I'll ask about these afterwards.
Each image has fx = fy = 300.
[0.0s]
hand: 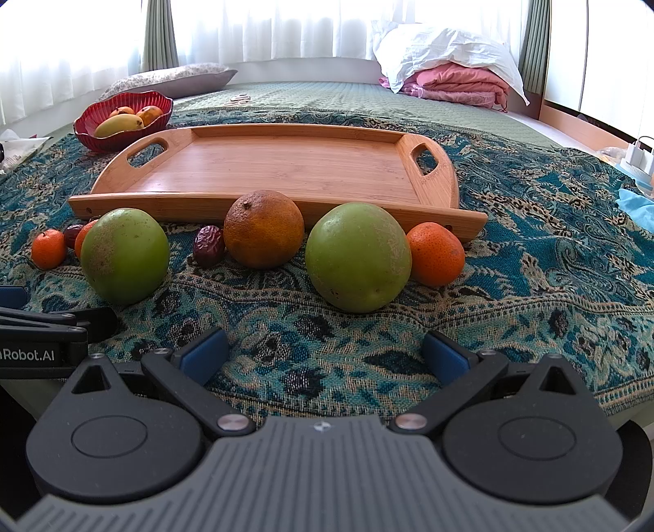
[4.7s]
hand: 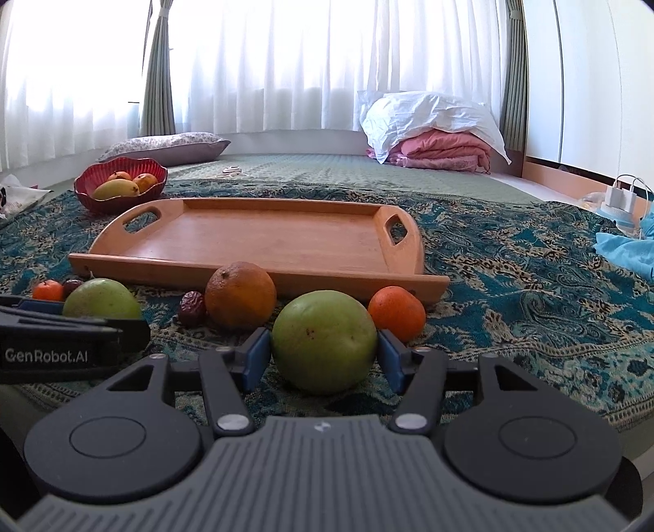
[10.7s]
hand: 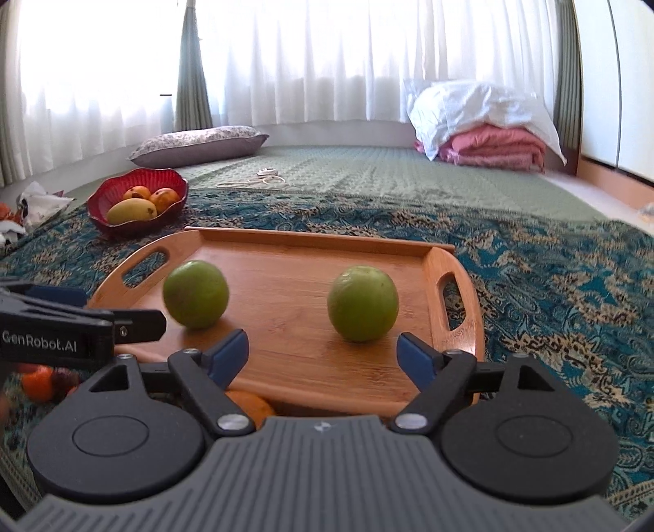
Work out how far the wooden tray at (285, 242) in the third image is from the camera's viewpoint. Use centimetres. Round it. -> 40 cm.
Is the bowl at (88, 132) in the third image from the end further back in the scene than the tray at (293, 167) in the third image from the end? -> Yes.
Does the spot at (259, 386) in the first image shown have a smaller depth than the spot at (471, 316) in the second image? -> Yes.
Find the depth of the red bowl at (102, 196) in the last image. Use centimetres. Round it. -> 50 cm.
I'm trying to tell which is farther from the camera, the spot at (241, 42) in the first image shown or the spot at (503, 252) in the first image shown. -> The spot at (241, 42) in the first image shown.
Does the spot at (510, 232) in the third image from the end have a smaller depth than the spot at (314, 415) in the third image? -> No.
